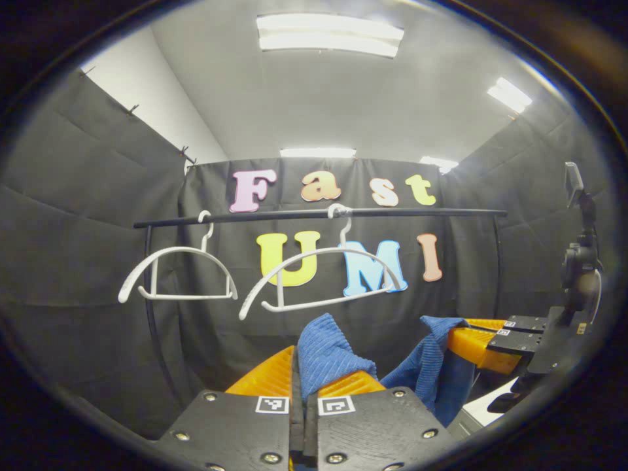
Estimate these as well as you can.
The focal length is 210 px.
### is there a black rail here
yep

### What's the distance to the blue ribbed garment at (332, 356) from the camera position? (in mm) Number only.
101

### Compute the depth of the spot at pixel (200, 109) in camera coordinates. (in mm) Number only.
1895

